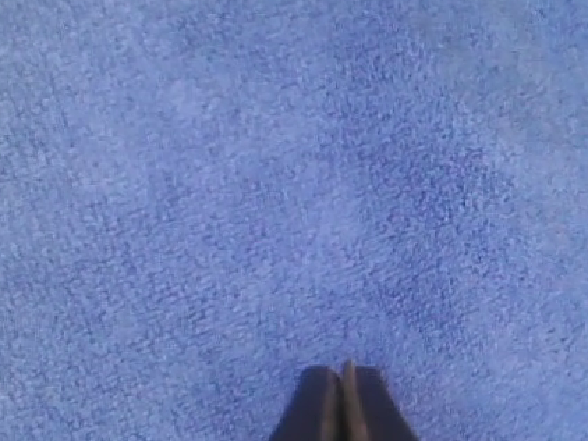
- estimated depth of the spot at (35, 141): 11.7 cm
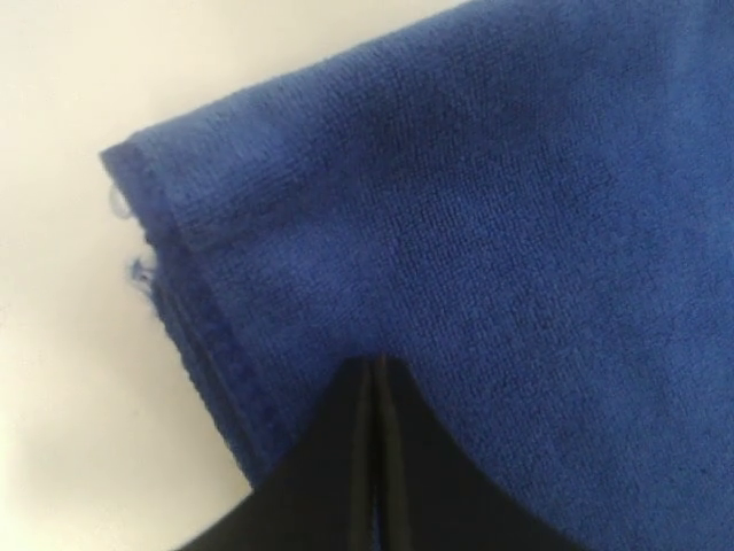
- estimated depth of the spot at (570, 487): 13.2 cm
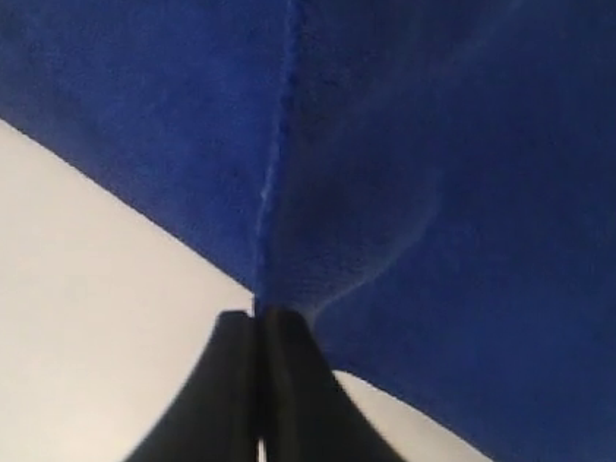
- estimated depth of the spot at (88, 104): 30.3 cm
